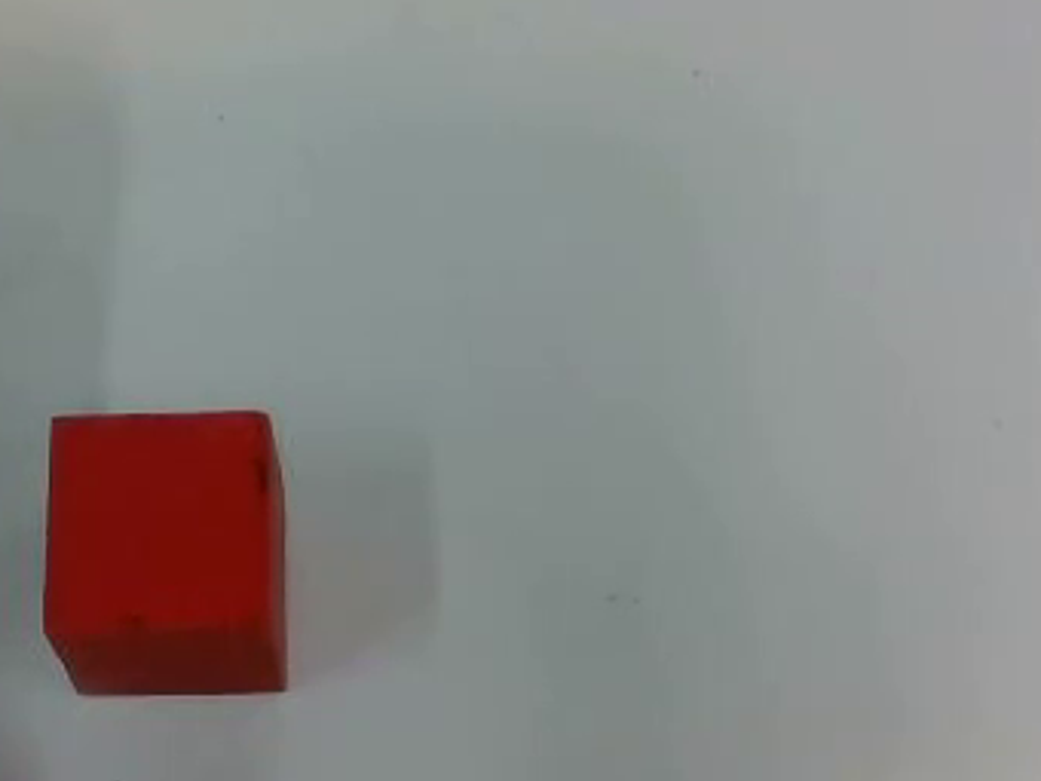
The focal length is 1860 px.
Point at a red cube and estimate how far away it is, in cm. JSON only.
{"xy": [163, 513], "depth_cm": 39.5}
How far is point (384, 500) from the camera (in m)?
0.447
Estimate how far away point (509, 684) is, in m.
0.427
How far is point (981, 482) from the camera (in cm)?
44.0
